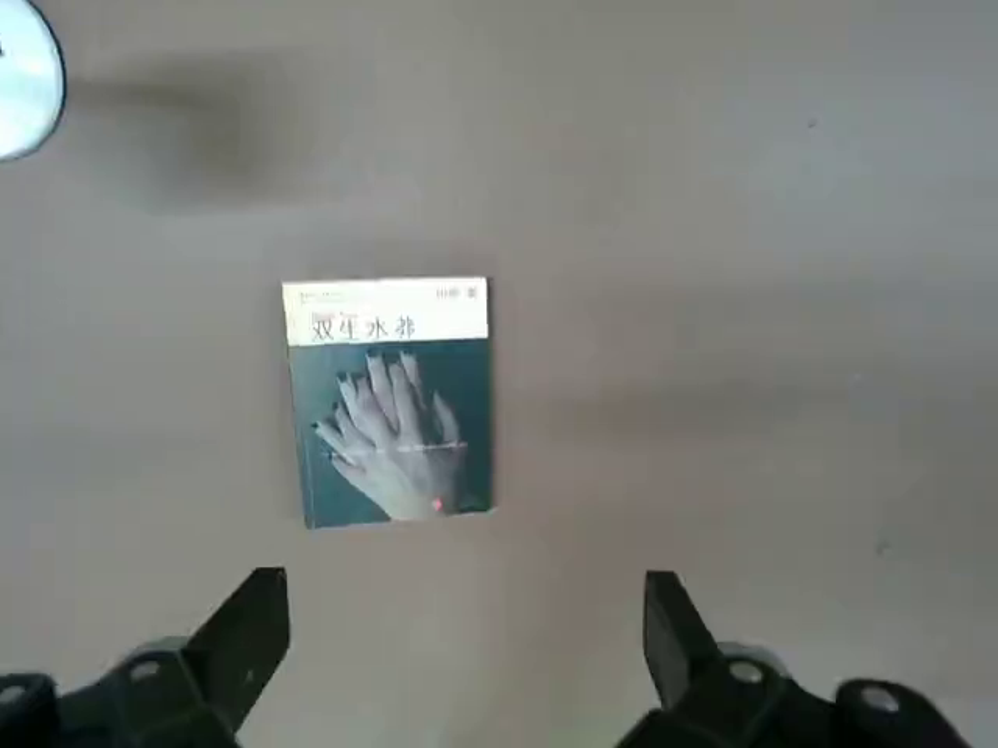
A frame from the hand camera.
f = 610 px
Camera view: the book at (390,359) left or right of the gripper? left
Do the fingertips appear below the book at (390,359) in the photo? yes
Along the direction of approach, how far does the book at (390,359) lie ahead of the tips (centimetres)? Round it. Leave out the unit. 35
